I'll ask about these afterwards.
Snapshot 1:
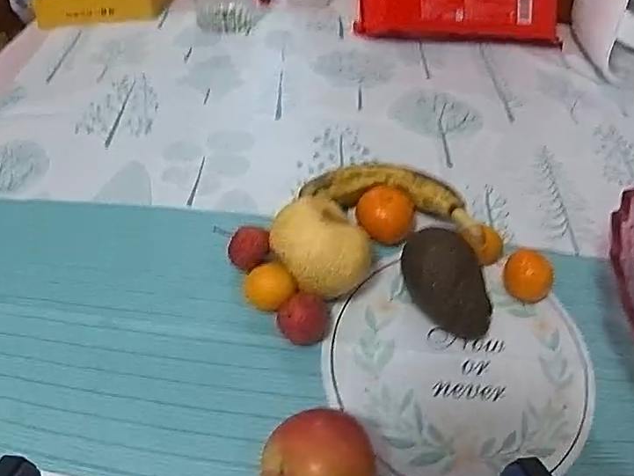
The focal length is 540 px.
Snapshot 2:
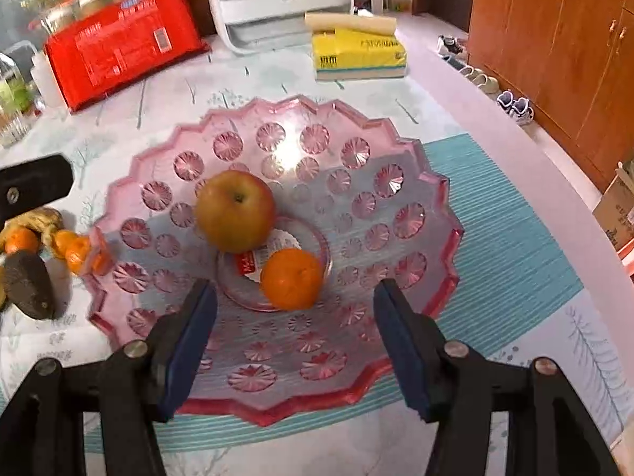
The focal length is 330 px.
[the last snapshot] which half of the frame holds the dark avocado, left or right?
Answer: left
